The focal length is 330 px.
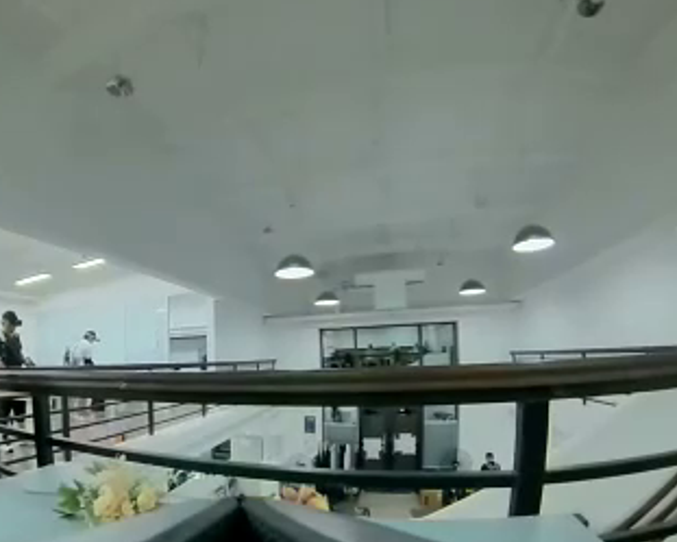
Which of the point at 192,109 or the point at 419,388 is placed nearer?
the point at 419,388

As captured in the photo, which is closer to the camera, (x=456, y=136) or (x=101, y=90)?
(x=101, y=90)

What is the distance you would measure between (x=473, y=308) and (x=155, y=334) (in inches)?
233.71

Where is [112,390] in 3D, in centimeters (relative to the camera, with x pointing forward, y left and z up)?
(68.7, 59.2, -30.4)

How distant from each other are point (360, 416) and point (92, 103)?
7.29 m

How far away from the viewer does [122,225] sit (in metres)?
2.93

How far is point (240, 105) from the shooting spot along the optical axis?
3.03 meters

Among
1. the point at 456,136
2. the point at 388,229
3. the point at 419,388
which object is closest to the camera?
the point at 419,388

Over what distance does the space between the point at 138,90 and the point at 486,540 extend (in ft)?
11.74

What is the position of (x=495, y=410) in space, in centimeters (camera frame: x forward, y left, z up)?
(612.4, -322.1, -259.1)

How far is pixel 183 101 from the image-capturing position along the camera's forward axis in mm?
2799

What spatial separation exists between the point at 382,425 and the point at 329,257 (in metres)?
3.90

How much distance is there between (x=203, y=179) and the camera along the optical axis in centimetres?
388.1

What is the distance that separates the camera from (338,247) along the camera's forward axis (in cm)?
601.3

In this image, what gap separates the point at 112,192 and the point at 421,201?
13.123 ft

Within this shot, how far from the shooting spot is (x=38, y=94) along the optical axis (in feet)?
6.17

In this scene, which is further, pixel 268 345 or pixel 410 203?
pixel 268 345

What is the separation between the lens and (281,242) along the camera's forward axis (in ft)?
18.52

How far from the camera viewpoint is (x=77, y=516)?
1.118 ft

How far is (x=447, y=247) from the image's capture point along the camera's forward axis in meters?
6.25

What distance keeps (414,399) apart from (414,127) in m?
3.58

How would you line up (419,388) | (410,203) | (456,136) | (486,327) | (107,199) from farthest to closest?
1. (486,327)
2. (410,203)
3. (456,136)
4. (107,199)
5. (419,388)

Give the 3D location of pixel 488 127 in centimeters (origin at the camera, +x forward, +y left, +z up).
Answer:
(364.9, -169.1, 160.4)
